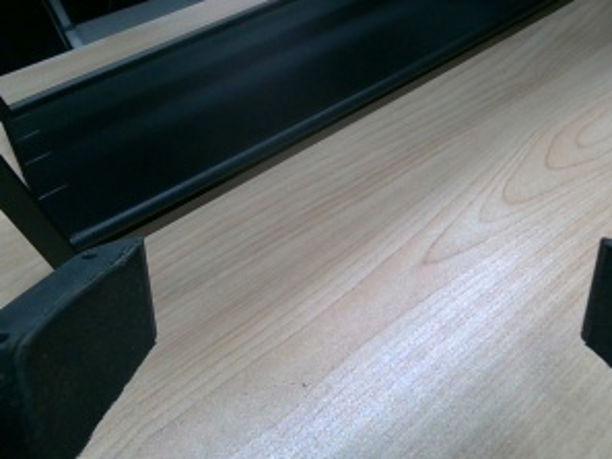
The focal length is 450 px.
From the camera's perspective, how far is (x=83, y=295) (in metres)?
0.073

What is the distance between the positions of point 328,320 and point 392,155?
13.3cm

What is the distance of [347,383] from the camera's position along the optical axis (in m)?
0.175

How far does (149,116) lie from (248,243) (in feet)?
0.575

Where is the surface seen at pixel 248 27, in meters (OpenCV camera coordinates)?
(-0.062, -0.220, 0.488)

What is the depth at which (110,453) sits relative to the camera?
171mm

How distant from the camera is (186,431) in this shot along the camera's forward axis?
173mm

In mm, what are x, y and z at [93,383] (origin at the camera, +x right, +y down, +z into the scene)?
(-35, 26, 76)

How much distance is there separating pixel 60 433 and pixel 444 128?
0.935 feet

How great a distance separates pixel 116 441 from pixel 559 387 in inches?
6.60

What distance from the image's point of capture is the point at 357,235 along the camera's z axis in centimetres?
23.8

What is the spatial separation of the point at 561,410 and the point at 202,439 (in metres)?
0.130

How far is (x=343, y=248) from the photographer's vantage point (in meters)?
0.233

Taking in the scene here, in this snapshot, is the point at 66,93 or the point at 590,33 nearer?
the point at 590,33

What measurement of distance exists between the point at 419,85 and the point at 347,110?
7.3 cm

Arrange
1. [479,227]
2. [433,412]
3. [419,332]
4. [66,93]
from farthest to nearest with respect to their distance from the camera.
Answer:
1. [66,93]
2. [479,227]
3. [419,332]
4. [433,412]

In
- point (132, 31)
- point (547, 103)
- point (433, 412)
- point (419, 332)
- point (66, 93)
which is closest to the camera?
point (433, 412)

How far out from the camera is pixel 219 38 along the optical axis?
47.8 centimetres

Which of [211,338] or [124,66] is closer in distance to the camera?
[211,338]

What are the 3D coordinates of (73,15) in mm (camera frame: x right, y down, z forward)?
(-851, -786, 1657)

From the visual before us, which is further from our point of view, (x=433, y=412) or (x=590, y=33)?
(x=590, y=33)

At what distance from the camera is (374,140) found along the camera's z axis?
304 millimetres

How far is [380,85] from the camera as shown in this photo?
13.24 inches
